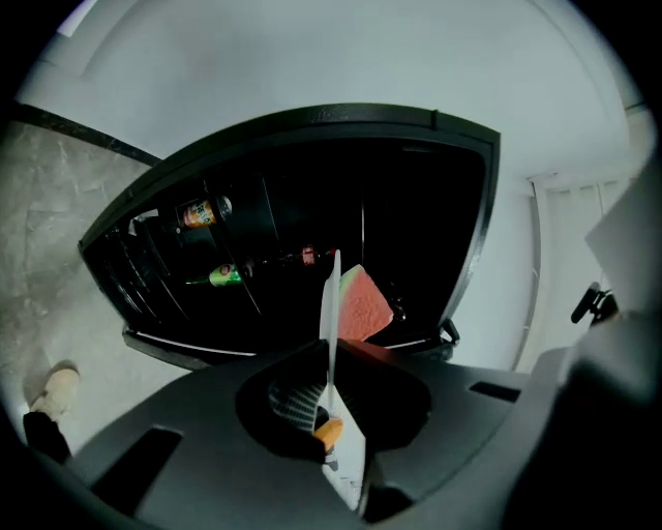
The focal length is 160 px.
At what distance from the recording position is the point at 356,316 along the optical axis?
13.9 cm

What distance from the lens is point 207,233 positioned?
1.267 feet

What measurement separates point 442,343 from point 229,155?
17.39 inches

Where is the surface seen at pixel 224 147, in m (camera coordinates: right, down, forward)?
(-0.101, -0.114, 0.112)

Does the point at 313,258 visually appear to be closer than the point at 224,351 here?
No

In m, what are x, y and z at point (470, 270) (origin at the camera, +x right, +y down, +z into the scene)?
(0.214, 0.008, 0.191)

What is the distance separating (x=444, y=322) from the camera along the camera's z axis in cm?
25.2

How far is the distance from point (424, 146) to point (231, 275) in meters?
0.45

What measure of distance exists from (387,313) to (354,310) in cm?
3.6

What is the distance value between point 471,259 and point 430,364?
21.5 centimetres

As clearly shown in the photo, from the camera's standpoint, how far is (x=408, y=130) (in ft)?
0.35

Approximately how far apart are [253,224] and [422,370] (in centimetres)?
43.4

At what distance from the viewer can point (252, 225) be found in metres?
0.38

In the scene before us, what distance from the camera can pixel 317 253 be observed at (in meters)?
0.40

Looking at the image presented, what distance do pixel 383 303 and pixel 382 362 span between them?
8.9 cm

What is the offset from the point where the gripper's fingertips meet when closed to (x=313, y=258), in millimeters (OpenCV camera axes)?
(-48, -71, 281)

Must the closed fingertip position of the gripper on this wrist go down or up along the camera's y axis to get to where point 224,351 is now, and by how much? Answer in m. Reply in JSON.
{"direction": "down", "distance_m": 0.127}

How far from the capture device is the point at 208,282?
375 mm

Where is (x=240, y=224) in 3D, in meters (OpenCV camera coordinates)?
(-0.236, -0.109, 0.373)

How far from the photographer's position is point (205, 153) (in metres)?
0.11

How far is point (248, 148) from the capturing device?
0.386 feet
